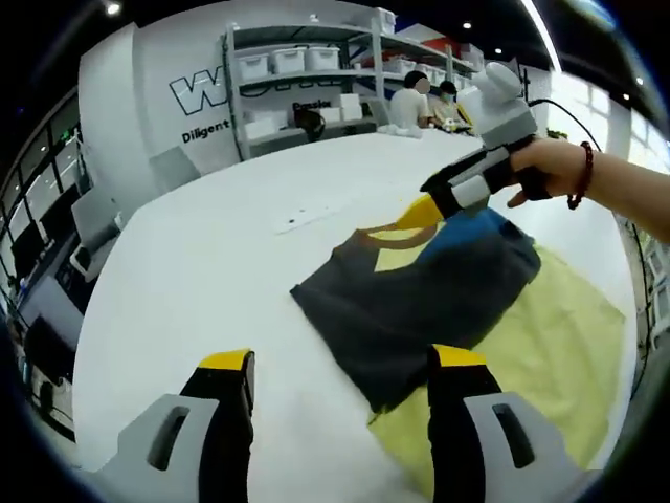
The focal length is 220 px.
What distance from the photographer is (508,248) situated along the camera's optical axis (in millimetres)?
236

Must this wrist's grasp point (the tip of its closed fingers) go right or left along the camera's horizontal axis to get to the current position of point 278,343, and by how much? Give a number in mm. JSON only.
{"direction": "left", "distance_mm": 53}

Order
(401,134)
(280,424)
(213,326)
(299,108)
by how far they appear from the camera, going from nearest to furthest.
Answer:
(280,424)
(213,326)
(401,134)
(299,108)

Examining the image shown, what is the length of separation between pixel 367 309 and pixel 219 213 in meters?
0.379

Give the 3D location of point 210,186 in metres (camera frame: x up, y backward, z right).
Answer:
(0.204, -0.586, -0.401)

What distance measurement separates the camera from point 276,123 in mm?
1883

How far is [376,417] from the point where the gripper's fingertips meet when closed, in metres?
0.074

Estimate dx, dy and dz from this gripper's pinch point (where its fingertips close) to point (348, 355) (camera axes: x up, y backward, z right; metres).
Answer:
(-0.029, -0.032, 0.009)

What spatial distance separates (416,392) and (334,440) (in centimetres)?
7.0

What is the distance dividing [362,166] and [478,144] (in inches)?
31.14

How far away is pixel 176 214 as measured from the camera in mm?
456

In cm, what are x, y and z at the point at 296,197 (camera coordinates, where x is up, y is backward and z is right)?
(10.7, -42.8, -8.6)

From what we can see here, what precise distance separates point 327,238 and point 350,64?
10.001ft

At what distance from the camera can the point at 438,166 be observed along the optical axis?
0.539m

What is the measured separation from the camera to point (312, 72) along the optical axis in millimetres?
1494

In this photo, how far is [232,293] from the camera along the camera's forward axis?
0.237 meters

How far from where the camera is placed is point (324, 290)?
223 millimetres

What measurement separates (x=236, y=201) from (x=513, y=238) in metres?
0.532

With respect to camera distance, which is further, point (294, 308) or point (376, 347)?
point (294, 308)

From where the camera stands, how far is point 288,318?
20.8cm

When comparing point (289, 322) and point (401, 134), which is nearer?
point (289, 322)

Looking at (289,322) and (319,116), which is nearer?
(289,322)

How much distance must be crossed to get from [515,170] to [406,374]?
19.1cm

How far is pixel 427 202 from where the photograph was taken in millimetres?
190

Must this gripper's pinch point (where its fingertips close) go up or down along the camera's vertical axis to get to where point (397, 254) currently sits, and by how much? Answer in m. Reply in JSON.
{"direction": "up", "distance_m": 0.047}

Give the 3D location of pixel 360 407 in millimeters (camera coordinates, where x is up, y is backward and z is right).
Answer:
(-116, -136, 15)

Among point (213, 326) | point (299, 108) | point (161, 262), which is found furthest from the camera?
point (299, 108)
